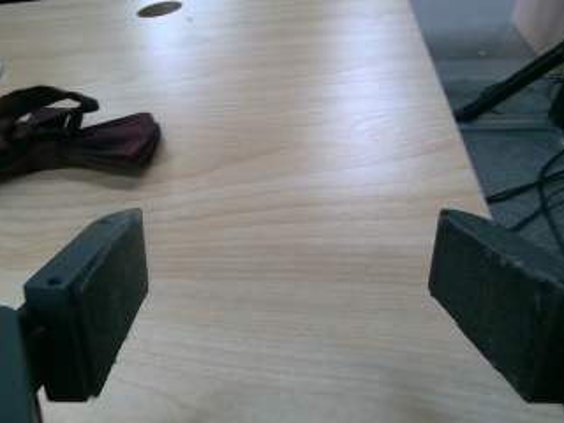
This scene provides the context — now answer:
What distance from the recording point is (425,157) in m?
0.186

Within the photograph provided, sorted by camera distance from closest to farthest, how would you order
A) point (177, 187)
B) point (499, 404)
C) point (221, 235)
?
point (499, 404)
point (221, 235)
point (177, 187)

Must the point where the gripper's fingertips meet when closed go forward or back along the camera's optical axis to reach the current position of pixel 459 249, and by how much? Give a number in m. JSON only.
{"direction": "back", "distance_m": 0.025}

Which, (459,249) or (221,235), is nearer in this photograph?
(459,249)

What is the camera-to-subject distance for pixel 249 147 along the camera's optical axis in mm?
205

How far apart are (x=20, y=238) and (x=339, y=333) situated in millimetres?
150

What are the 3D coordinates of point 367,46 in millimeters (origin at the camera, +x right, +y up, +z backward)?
(61, 119, -279)

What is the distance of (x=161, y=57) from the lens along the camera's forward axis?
1.003ft

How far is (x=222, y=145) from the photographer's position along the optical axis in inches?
8.20

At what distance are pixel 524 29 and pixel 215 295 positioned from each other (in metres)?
1.921

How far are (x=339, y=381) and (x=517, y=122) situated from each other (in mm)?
1318

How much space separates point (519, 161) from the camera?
1104 mm

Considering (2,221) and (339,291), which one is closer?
(339,291)

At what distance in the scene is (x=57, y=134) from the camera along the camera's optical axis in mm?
202

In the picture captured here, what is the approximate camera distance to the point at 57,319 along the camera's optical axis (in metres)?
0.062

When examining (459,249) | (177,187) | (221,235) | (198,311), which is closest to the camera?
(459,249)

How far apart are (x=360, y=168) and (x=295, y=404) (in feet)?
0.363

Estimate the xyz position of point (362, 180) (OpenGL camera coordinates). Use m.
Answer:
(0.036, 0.014, -0.179)

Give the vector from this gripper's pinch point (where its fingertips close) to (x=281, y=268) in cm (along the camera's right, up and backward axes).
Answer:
(-0.2, -1.6, -3.5)

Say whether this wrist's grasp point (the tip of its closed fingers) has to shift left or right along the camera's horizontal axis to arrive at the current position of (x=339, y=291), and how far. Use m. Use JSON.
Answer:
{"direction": "right", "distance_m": 0.018}

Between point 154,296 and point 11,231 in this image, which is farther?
point 11,231

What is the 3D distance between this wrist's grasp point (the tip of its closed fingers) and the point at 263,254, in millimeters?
43

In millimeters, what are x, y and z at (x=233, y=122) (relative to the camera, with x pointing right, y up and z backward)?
(-29, 52, -224)

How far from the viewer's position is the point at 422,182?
17.4cm

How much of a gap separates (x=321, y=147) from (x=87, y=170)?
0.128 meters

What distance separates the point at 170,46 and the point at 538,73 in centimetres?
121.1

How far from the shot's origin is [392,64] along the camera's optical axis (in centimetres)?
25.5
